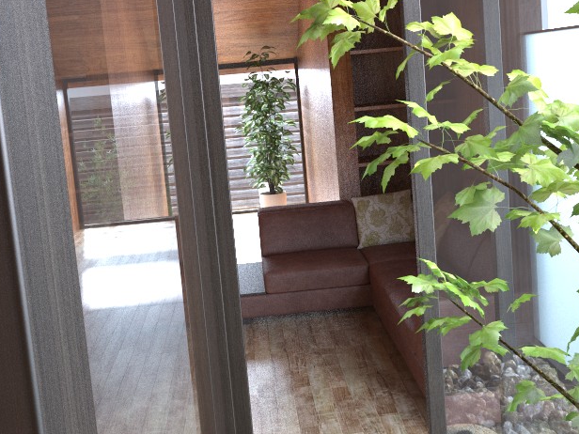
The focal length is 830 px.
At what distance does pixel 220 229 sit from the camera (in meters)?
2.25

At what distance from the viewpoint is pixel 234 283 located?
7.46 feet

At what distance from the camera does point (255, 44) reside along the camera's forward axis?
26.6 feet

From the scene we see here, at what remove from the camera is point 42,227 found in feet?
0.69

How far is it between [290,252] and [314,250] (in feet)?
0.49

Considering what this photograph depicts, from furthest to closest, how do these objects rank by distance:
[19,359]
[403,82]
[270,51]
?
[270,51]
[403,82]
[19,359]

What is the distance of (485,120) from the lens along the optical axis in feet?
7.44

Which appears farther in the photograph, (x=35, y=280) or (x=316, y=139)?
(x=316, y=139)

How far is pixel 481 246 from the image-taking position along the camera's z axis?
7.64 feet

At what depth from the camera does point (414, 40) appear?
2199 mm

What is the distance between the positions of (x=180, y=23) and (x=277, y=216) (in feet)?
11.2

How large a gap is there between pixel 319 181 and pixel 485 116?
492 centimetres

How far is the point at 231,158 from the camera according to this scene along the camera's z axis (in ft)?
28.2

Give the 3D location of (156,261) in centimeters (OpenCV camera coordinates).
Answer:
(-17, 6, 105)

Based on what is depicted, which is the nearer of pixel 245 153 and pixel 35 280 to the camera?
pixel 35 280

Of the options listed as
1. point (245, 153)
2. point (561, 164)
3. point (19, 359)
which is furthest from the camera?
point (245, 153)

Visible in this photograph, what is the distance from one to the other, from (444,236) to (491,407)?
52 cm

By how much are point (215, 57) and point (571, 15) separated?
0.97 m

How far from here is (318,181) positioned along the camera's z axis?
7278 mm

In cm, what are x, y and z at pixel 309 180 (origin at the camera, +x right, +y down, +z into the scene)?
(20, -36, 828)

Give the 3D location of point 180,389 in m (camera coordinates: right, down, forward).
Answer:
(-0.16, 0.25, 1.21)

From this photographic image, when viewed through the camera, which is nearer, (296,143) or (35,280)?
(35,280)

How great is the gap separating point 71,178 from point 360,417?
3.09m
